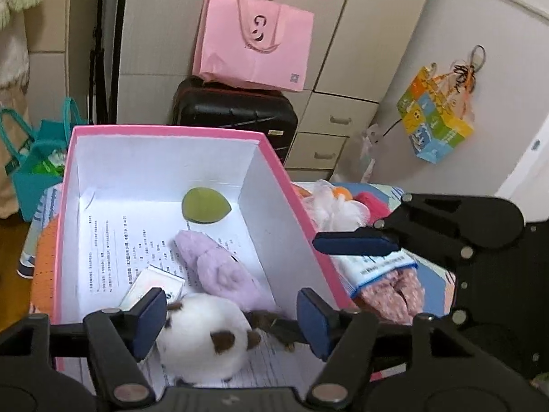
Prompt: Someone wants to drag the green sponge at column 205, row 204 to the white pouf at column 333, row 208. Do they drag it right or left in the picture?
Response: right

Prompt: With the white plush at column 200, row 337 as the destination, does the white pouf at column 333, row 208 travel closer to the camera or farther from the camera?
Response: closer

Prompt: Which vertical direction in the frame gets the green sponge at column 205, row 204 over to the white plush at column 200, row 337?
Response: down

Prompt: To bring the white plush at column 200, row 337 to the white pouf at column 333, row 208, should the robot move it toward the left or the right side of the image?
Response: right

Prompt: Which vertical direction in the frame gets the purple plush at column 220, row 272 over to the pink box at column 272, row 154?
Response: up

Prompt: If the fingers spread to 1.1in, is the green sponge at column 205, row 204 too wide for them?
Response: yes

Prompt: Relative to where the white plush at column 200, row 337 is, is the pink box at column 272, row 154 farther from the lens or closer to it?
Response: farther

